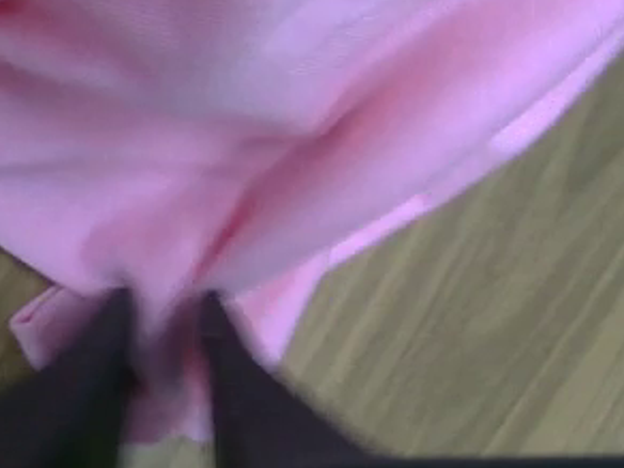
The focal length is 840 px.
> Calculate the distance from point <334, 135> to point <610, 139>. I need it in inches. A rough figure will do.
3 inches
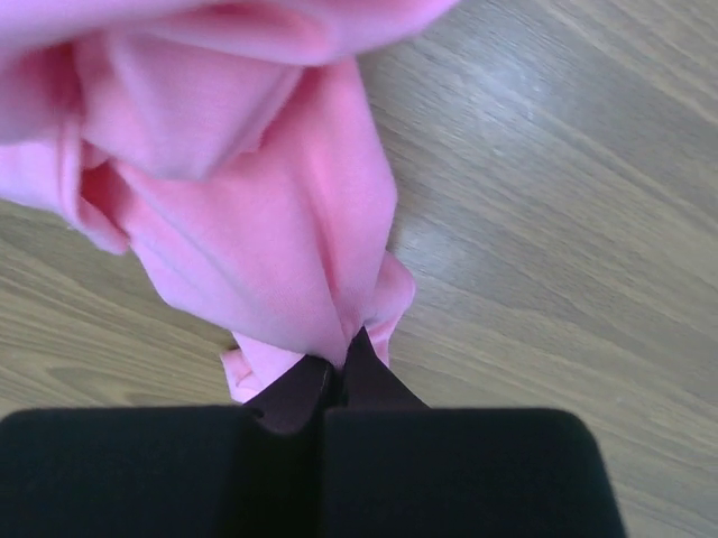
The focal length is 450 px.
> Calculate the distance from point <281, 408> to point <632, 158>. I need it in inches. A rough figure will do.
6 inches
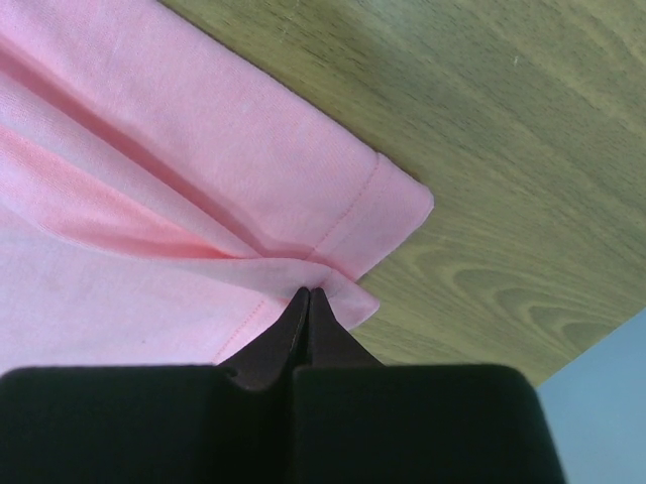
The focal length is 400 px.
> Calculate the distance from point <515, 243> to point <396, 358>. I need it in inches. A rough figure will do.
3 inches
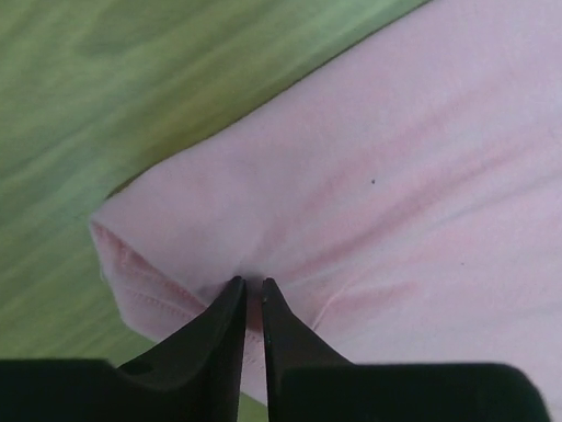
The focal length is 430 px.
> Calculate the distance from point <512, 295> to point <481, 253>. I need it in inches. A rough figure will do.
1 inch
